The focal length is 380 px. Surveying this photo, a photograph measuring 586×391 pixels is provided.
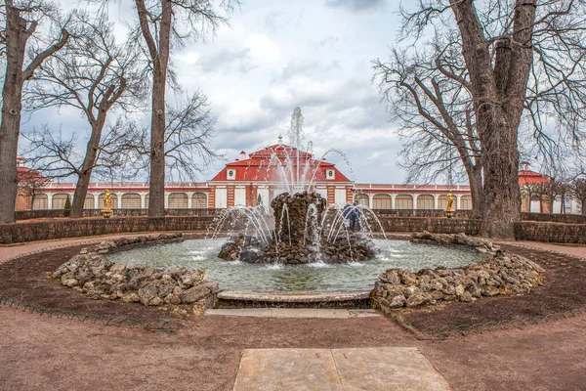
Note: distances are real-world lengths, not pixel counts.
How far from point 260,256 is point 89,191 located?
35945mm

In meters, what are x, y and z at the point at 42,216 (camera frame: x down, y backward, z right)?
(1.42, -25.81, -16.96)

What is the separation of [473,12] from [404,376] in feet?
49.0

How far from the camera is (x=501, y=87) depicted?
1430 centimetres

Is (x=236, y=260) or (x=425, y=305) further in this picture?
(x=236, y=260)

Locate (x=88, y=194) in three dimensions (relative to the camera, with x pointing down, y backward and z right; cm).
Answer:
(-15, -3897, -2091)

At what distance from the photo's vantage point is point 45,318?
443 cm

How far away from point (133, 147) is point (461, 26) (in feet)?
50.6

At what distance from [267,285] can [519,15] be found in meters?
14.0

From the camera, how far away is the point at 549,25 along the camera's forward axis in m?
12.7

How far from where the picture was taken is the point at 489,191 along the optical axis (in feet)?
45.6

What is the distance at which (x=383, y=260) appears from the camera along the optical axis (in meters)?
9.02

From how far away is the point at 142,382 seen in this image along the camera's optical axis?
288cm

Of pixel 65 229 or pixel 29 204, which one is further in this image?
pixel 29 204

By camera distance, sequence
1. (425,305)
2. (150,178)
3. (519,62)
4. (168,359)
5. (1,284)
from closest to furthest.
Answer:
(168,359)
(425,305)
(1,284)
(519,62)
(150,178)

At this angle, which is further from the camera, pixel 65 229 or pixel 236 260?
pixel 65 229

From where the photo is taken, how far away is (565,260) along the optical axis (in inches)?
327

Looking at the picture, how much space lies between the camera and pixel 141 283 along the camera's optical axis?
5.37 m

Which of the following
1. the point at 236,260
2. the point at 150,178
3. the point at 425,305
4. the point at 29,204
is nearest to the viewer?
the point at 425,305

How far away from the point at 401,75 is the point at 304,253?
1388cm

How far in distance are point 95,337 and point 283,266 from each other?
15.6ft

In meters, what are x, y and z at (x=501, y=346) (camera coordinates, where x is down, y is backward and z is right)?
(1.43, -3.62, 1.98)

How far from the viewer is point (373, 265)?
838 cm
